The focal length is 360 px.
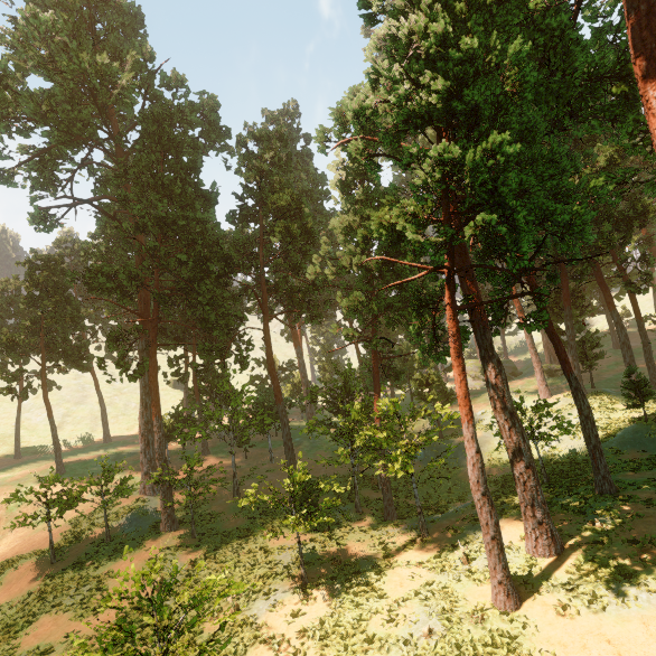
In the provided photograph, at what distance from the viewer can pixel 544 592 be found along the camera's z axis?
11.8 meters

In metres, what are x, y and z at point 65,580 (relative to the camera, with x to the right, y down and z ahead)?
(-14.32, 13.79, 19.43)

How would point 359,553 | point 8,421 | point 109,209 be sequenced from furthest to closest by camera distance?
point 8,421 > point 109,209 > point 359,553

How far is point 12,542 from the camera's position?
28868 mm

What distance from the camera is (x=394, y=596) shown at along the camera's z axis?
546 inches

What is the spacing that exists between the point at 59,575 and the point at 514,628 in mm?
23234

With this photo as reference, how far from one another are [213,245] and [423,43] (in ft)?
66.2

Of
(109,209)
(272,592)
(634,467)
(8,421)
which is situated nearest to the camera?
(272,592)

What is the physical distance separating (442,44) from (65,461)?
51.6m

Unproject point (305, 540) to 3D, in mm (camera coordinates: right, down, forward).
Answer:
(-1311, 12199, 20326)

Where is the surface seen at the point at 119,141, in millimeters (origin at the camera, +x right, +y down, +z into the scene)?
(-15639, -13949, 27386)

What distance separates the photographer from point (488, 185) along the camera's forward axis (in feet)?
33.0

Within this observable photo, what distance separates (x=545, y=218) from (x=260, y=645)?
1733cm

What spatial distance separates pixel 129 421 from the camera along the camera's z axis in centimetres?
6200

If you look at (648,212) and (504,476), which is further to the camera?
(648,212)

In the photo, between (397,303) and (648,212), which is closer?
(397,303)

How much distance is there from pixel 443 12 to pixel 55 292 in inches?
1759

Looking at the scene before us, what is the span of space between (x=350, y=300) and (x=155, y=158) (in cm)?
1875

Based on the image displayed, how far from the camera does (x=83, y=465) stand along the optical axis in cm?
4033

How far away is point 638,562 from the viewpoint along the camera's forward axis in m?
11.6

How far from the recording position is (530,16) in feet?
36.6

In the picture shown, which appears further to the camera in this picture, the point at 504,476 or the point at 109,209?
the point at 109,209

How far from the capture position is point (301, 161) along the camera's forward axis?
1913 inches
